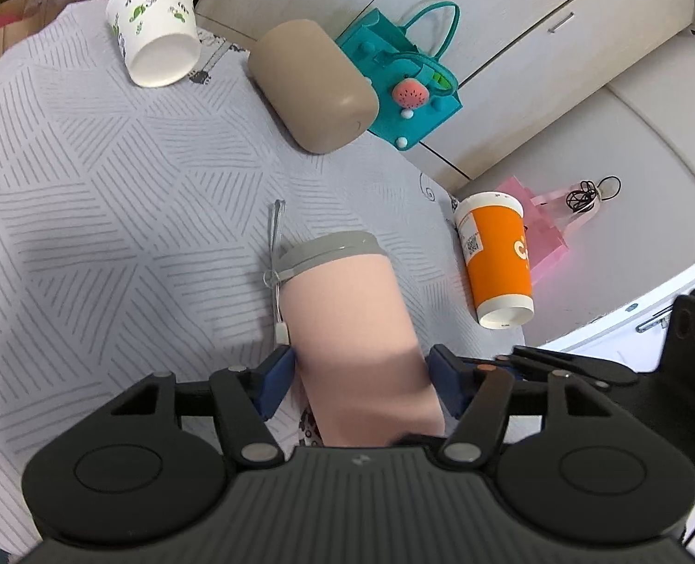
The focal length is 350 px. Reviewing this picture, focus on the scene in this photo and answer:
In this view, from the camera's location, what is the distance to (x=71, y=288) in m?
0.114

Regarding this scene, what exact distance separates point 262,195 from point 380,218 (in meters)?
0.117

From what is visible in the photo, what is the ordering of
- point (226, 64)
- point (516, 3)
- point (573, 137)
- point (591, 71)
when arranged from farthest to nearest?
point (573, 137) → point (591, 71) → point (516, 3) → point (226, 64)

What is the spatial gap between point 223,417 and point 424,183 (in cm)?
37.8

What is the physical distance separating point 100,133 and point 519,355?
0.931 feet

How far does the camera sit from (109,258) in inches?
5.19

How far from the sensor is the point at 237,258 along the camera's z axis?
18.2cm

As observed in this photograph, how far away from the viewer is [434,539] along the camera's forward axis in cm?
3.8

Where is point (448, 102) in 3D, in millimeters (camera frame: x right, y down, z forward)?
(219, -394, 661)

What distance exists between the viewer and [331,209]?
25.6cm

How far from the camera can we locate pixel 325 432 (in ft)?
0.468

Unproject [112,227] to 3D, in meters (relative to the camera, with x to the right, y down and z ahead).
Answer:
(-0.115, -0.025, 0.138)

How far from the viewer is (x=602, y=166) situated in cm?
76.4

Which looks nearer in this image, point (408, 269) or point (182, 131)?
point (182, 131)

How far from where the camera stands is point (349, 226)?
26.0cm

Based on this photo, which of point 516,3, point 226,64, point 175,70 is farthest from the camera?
point 516,3

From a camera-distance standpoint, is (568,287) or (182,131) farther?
(568,287)

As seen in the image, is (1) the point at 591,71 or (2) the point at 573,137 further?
(2) the point at 573,137

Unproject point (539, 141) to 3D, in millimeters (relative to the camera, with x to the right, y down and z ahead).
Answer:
(657, -479, 981)

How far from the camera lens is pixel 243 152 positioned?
0.716 feet

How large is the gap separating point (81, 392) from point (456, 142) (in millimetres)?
1122

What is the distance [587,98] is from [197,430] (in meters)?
1.323

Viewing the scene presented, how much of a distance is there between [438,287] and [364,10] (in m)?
0.714
